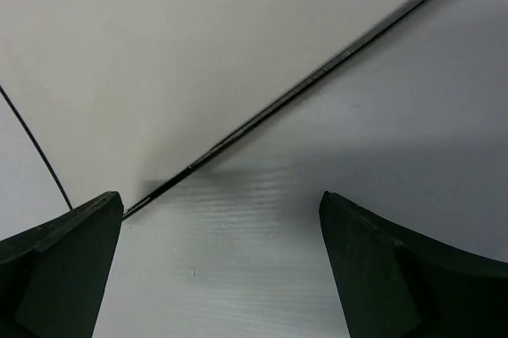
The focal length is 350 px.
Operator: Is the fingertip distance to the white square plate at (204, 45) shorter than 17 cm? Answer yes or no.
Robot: yes
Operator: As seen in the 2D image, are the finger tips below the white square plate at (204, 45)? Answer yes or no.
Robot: yes
